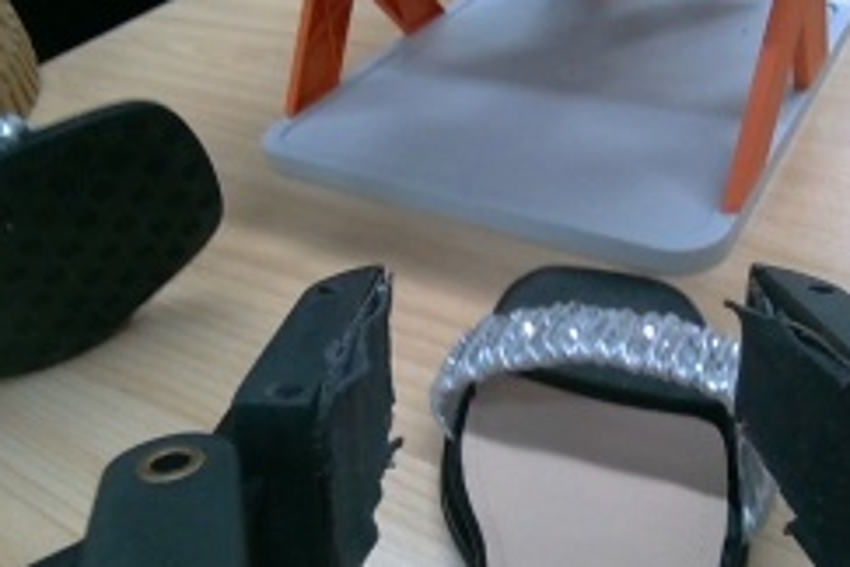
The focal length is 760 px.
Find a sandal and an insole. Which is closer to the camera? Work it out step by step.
Sandal: at (15, 257), depth ≈ 24.6 cm
Insole: at (592, 477), depth ≈ 20.5 cm
Compare the depths: 20.5 < 24.6
Closer: insole
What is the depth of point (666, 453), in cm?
20.7
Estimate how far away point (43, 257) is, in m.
0.251
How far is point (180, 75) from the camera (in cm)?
48.9
